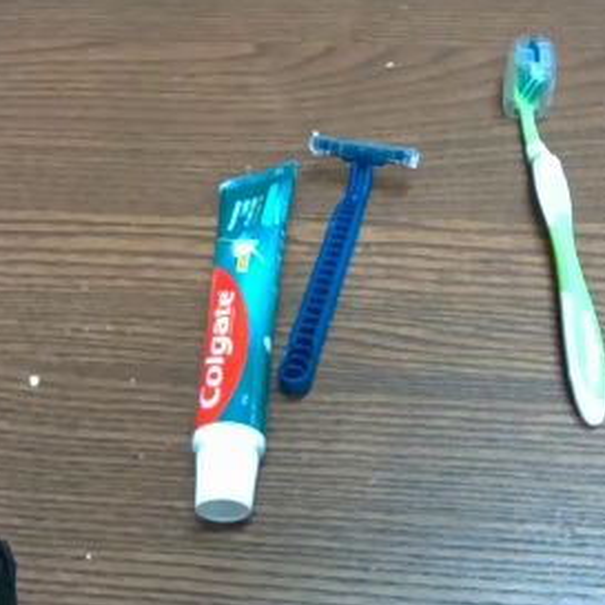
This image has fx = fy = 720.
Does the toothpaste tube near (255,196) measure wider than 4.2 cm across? no
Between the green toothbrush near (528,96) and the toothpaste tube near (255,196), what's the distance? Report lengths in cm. ~12.8 cm
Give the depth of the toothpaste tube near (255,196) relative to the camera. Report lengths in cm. ~26.8 cm
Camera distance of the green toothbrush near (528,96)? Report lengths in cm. ~31.0 cm
